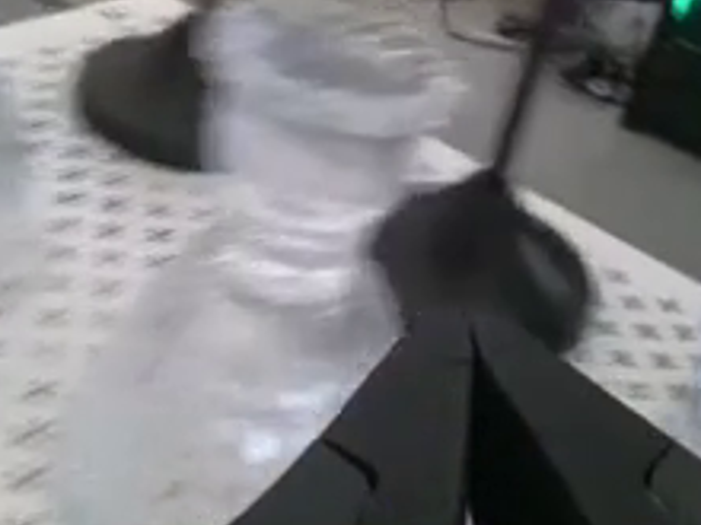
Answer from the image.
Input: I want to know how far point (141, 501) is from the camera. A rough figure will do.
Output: roughly 0.18m
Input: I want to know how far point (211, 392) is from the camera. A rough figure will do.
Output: roughly 0.18m
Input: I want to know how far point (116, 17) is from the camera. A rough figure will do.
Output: roughly 0.35m
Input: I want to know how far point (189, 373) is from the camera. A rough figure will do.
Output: roughly 0.18m
